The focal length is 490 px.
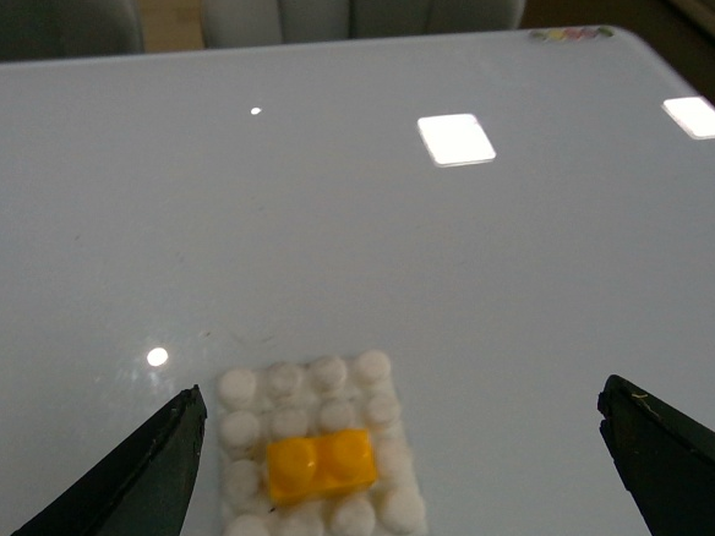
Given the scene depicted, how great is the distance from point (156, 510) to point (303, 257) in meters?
0.365

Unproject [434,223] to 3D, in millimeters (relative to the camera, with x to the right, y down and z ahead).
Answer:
(74, -43, 479)

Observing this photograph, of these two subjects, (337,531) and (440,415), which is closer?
(337,531)

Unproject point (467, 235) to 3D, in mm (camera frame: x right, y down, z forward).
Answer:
(105, -31, 473)

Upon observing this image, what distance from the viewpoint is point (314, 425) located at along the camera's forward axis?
1.060ft

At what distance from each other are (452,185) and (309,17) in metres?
0.416

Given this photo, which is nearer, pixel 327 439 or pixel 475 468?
pixel 327 439

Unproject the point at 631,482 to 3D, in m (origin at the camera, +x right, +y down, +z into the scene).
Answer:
(0.051, 0.040, 0.091)

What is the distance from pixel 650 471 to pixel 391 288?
34.2 centimetres

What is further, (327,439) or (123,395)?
(123,395)

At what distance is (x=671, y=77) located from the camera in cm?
69.3

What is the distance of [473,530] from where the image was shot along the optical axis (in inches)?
12.29

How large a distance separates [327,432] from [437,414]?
8.9cm

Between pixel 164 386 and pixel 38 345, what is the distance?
107 millimetres

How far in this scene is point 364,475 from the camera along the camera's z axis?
27.6cm

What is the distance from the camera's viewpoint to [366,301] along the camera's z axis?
41.5 cm

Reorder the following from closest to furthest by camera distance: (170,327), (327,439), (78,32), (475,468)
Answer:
(327,439) < (475,468) < (170,327) < (78,32)

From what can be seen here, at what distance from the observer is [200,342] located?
37.8cm

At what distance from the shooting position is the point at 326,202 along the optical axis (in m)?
0.484

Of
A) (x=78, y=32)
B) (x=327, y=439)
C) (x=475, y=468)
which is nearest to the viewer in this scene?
(x=327, y=439)

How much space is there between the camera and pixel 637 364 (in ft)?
1.318

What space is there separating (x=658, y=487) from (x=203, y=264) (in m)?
0.390

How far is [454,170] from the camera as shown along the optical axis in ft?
1.741
